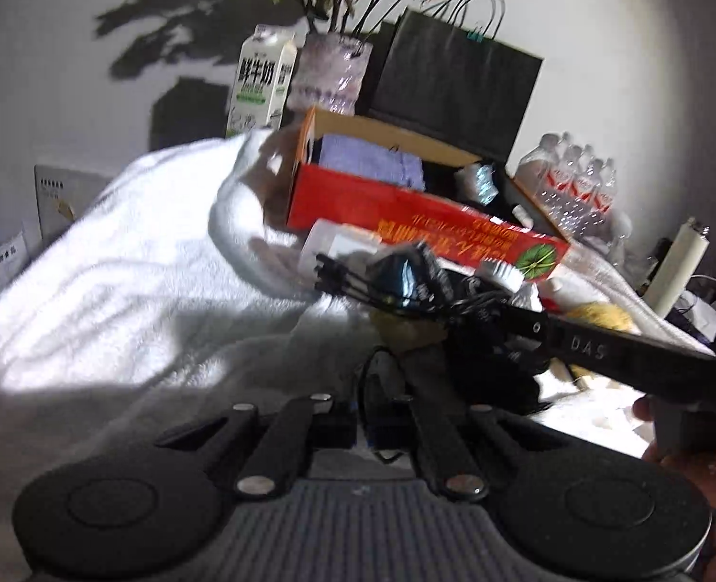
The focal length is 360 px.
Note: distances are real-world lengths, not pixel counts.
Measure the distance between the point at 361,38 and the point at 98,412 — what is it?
2.301 feet

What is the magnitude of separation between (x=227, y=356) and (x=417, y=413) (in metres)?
0.13

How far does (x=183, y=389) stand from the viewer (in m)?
0.16

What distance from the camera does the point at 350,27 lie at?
1.804 feet

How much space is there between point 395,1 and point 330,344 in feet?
2.15

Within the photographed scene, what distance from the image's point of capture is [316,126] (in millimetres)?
477

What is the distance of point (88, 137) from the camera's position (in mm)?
691

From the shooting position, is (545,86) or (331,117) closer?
(331,117)

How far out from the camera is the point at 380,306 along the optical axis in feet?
0.73

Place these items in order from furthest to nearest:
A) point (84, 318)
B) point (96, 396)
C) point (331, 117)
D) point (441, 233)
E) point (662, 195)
point (662, 195)
point (331, 117)
point (441, 233)
point (84, 318)
point (96, 396)

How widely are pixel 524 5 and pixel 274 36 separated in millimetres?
484

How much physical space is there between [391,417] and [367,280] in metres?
0.14

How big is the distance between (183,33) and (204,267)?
66.6 cm

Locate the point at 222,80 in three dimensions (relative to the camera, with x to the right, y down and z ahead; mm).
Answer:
(-287, -445, 622)

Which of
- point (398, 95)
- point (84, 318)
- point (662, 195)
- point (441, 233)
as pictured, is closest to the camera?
point (84, 318)

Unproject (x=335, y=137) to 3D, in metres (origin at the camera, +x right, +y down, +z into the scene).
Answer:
(-0.033, -0.218, 0.476)

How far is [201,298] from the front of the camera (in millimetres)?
232

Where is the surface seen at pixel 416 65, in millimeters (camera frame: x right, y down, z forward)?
(95, -371, 499)

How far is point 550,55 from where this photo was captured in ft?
1.71

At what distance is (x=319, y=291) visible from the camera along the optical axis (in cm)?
24.4

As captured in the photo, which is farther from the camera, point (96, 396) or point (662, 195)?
point (662, 195)

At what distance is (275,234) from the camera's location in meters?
0.34

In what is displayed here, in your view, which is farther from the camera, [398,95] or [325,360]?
[398,95]
